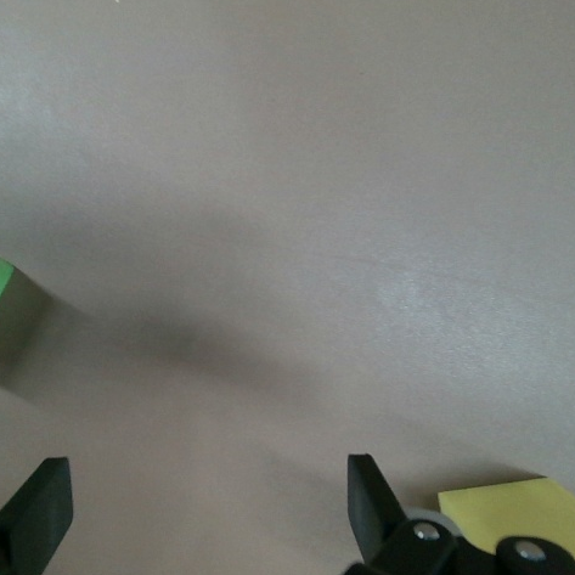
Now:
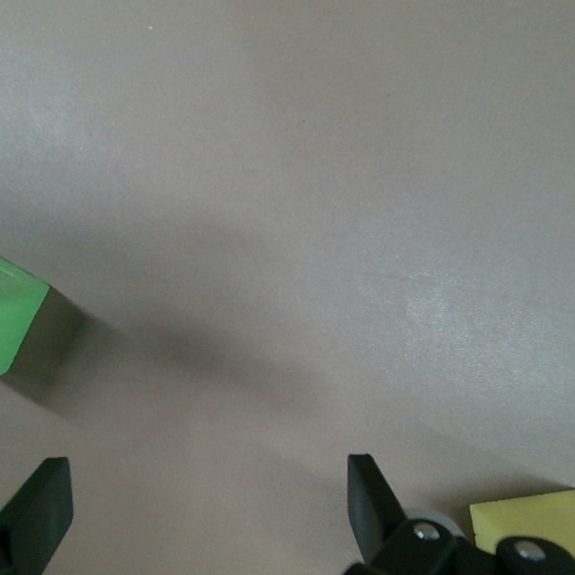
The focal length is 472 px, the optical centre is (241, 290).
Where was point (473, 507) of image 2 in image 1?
[441, 495]
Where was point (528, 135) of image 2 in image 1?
[503, 116]
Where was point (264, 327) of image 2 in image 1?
[232, 311]
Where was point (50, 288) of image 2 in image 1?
[14, 269]
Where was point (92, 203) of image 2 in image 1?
[58, 182]
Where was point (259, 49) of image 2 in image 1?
[229, 24]
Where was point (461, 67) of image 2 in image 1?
[436, 45]
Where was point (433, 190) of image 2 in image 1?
[406, 171]
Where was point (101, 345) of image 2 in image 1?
[66, 328]
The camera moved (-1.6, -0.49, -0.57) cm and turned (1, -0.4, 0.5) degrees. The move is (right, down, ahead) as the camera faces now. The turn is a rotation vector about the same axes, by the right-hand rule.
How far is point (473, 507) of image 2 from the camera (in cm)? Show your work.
Match in image 1: (441, 495)
Lens distortion: small
Without the rotation = (441, 495) rotated by (-1, 0.4, -0.5) degrees = (448, 504)
Parallax in x = 448 − 473 = -25 px
Pixels from centre = 448 − 241 = 207 px
Depth = (focal length × move right − pixels from centre × move ahead) ÷ parallax = (472 × (-1.6) − 207 × (-0.57)) ÷ (-25) = (-755.2 − (-117.99)) ÷ (-25) = -637.21 ÷ (-25) = 25.5 cm
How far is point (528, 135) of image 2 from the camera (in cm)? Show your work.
Match in image 1: (503, 116)
Lens distortion: small
Without the rotation = (503, 116) rotated by (-1, 0.4, -0.5) degrees = (504, 122)
Parallax in x = 504 − 528 = -24 px
Pixels from centre = 504 − 241 = 263 px
Depth = (focal length × move right − pixels from centre × move ahead) ÷ parallax = (472 × (-1.6) − 263 × (-0.57)) ÷ (-24) = (-755.2 − (-149.91)) ÷ (-24) = -605.29 ÷ (-24) = 25.2 cm
